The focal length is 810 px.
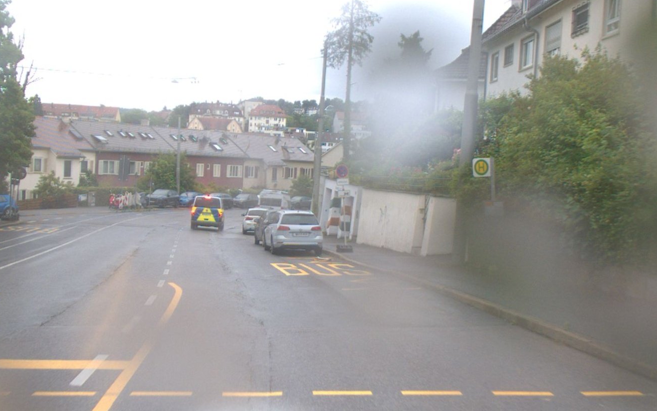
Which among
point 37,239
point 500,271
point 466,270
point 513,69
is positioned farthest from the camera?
point 513,69

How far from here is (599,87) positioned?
17.5m

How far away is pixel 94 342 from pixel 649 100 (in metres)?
11.5

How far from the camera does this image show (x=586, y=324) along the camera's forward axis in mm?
10298

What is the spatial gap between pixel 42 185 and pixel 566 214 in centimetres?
6301

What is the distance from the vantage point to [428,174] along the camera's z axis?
28230 millimetres

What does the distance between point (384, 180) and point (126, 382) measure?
90.5ft

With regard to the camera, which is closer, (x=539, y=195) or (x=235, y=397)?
(x=235, y=397)

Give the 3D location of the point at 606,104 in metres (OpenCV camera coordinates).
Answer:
(5.94, -2.06, 17.41)

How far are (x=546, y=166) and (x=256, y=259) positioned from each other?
10.6m

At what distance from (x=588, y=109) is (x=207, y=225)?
1288 inches

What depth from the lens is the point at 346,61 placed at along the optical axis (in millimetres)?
45602

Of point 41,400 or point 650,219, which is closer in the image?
point 41,400

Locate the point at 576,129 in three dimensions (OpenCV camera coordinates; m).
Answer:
(4.82, -1.40, 15.78)

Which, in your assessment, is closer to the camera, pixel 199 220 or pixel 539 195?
pixel 539 195

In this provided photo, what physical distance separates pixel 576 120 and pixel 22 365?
1148 centimetres

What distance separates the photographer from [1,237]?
3051 centimetres

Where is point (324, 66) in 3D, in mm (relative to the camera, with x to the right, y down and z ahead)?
(-244, -7494, 45957)

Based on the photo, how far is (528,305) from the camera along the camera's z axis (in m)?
12.2

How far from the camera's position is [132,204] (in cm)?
6706

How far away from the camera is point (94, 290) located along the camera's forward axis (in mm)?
15387

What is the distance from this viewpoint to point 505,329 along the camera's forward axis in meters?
11.1

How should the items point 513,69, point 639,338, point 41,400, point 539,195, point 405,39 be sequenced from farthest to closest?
point 405,39, point 513,69, point 539,195, point 639,338, point 41,400
